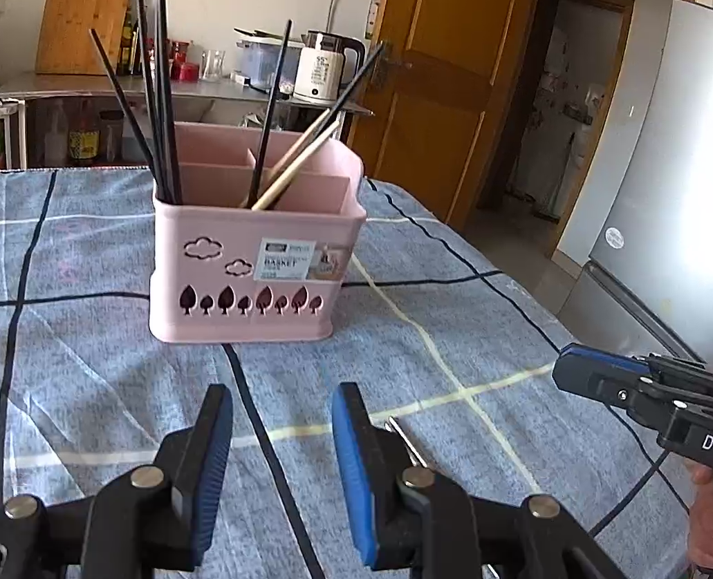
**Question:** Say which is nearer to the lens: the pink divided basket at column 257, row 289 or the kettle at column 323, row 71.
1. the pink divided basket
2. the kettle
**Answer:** 1

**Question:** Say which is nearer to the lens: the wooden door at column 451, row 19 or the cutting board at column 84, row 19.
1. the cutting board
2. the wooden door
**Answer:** 1

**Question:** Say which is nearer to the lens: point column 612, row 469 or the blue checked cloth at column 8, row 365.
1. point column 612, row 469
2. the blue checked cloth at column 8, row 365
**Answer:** 2

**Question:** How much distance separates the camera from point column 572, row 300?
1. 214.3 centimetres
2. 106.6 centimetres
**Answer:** 2

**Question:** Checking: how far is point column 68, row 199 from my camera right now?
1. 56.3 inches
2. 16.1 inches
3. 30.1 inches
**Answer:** 2

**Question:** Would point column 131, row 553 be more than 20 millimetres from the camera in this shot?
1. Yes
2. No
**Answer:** 1

